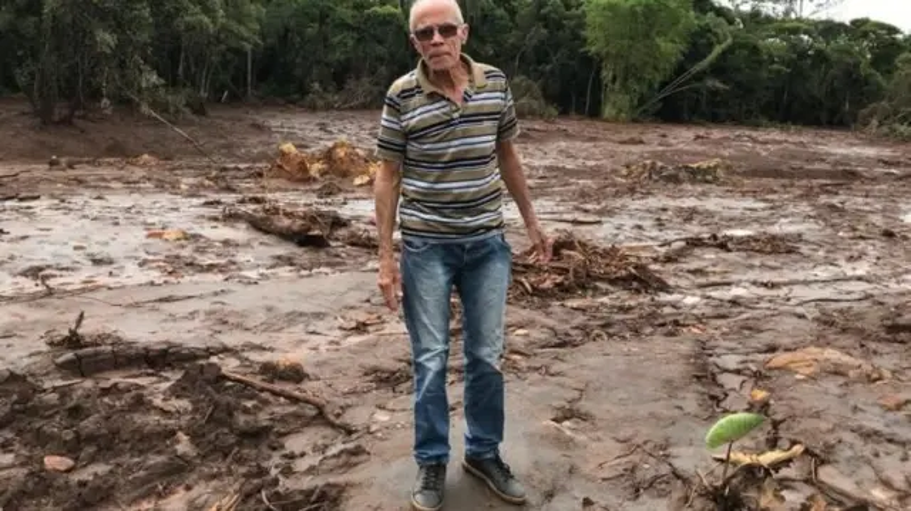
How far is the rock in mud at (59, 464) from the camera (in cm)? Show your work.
Edges: (43, 462), (75, 465)
Actual size ≈ 13.5 cm
Apparent size = √((75 − 43)² + (465 − 462)²) = 32 px
Focal length ≈ 880 px
Distance = focal length × actual size ÷ apparent size = 880 × 13.5 ÷ 32 = 371.2 cm
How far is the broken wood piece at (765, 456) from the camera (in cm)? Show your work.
Edges: (714, 459), (805, 449)
Actual size ≈ 38.6 cm
Apparent size = √((805 − 714)² + (459 − 449)²) = 92 px
Distance = focal length × actual size ÷ apparent size = 880 × 38.6 ÷ 92 = 369.2 cm
